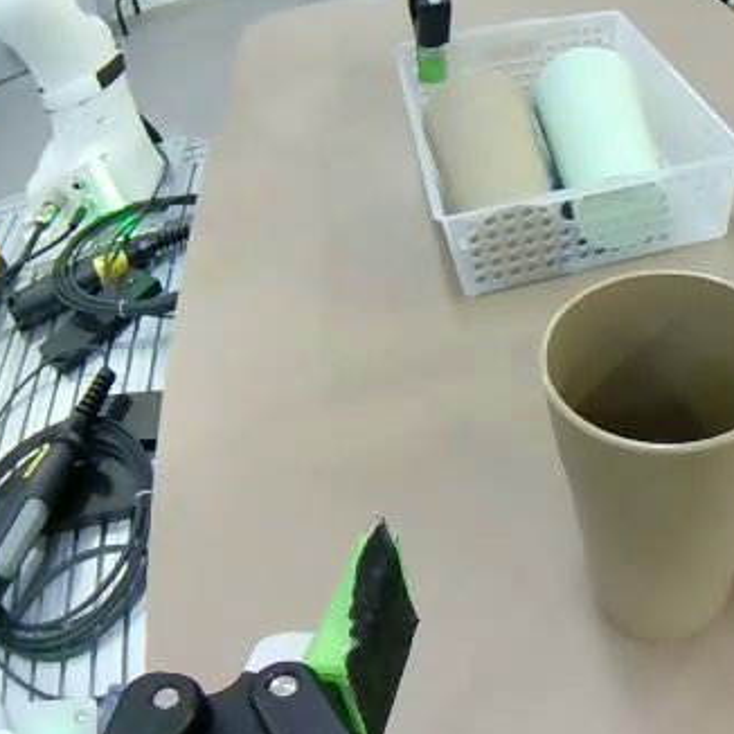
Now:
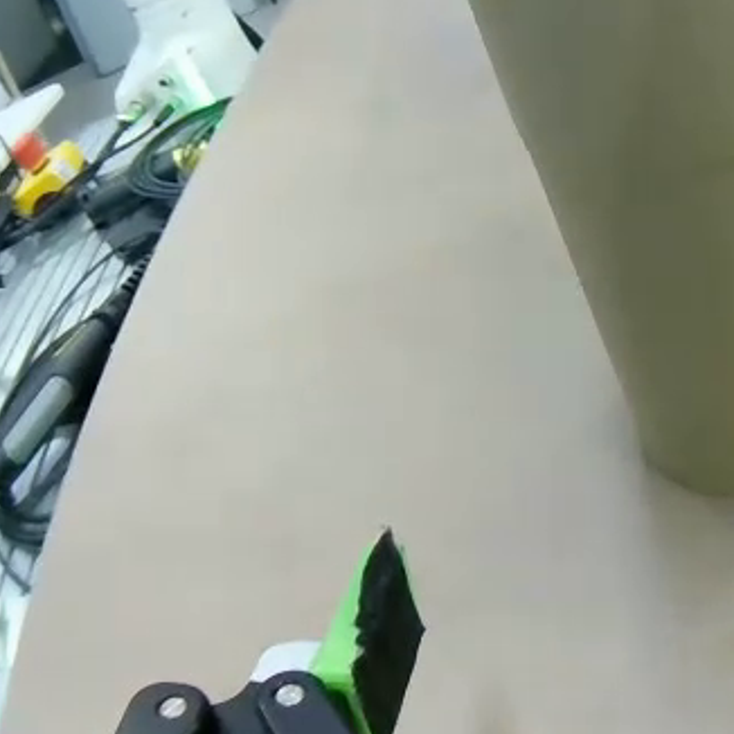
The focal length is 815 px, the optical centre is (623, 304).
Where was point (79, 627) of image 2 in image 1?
out of view
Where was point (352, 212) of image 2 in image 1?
[341, 405]
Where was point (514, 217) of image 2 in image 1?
[478, 423]
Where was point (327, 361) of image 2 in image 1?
[358, 543]
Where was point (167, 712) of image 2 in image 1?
on the gripper
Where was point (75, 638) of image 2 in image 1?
out of view
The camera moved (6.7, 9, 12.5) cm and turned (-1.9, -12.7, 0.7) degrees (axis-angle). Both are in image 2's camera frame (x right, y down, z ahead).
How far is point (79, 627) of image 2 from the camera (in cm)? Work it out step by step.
Same point in image 1: out of view, so can't triangulate
Depth by eye ≈ 21.9 cm
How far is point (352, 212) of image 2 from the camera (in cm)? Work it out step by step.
Same point in image 1: (341, 405)
Lens distortion: too large to triangulate
Depth by eye ≈ 37.1 cm
